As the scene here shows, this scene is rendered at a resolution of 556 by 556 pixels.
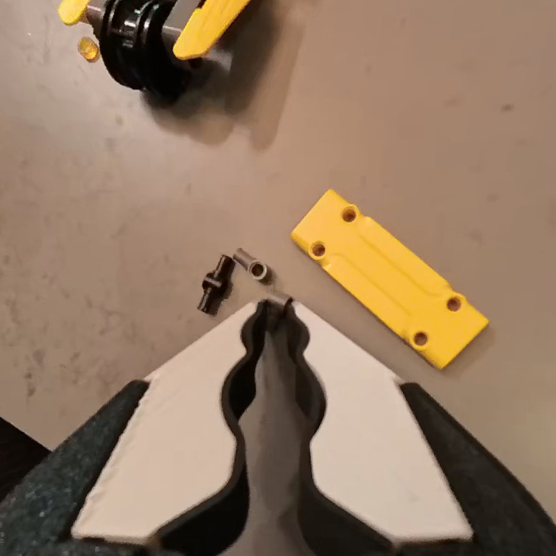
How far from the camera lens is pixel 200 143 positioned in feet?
0.581

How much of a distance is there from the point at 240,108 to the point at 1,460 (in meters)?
0.192

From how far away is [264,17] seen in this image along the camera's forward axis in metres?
0.179

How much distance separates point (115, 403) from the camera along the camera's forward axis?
0.283 feet

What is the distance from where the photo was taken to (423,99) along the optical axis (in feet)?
0.521

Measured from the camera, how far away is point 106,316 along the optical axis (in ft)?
0.574

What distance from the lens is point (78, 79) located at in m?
0.195

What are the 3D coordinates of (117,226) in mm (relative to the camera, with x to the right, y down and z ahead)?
(-69, -20, 180)

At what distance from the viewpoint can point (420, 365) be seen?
143 mm

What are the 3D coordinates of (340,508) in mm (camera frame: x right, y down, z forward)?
(11, 39, 63)

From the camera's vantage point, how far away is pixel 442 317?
0.138m

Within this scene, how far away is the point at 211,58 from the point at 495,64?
10.7 cm

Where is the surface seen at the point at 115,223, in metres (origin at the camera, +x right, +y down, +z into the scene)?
(-0.070, -0.021, 0.181)

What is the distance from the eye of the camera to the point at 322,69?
0.557 ft
